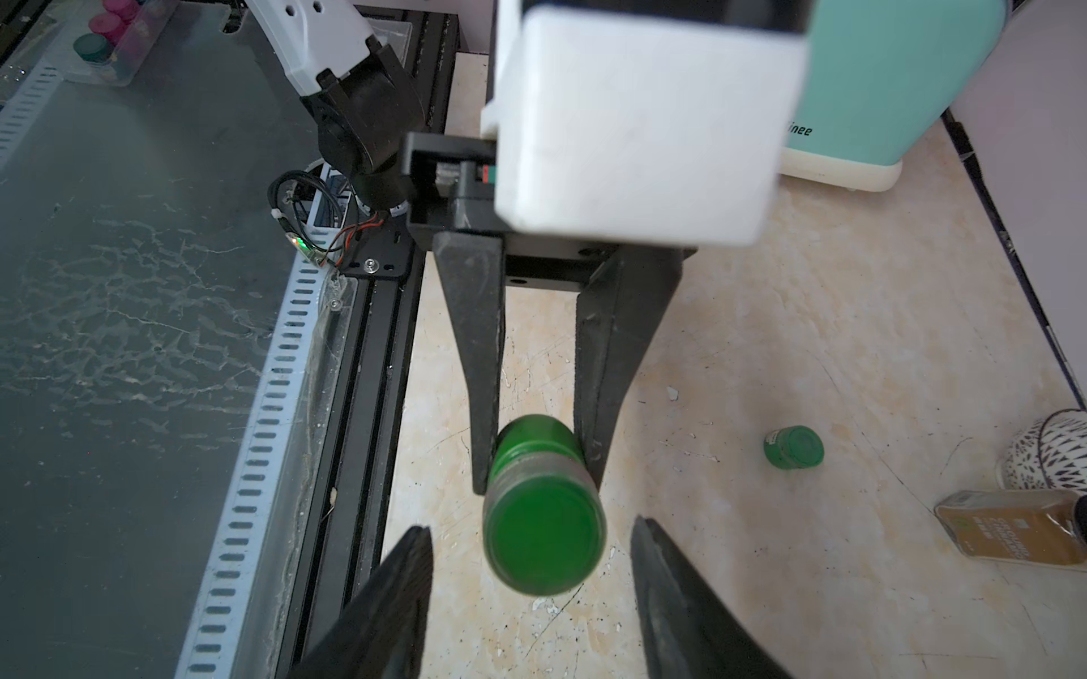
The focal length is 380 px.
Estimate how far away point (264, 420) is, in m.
0.343
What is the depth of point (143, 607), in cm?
28.9
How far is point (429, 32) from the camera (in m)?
0.547
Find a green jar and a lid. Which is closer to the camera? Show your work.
Green jar: at (545, 527), depth ≈ 10.2 cm
Lid: at (801, 446), depth ≈ 33.2 cm
Compare the depths: 10.2 < 33.2
Closer to the camera: green jar
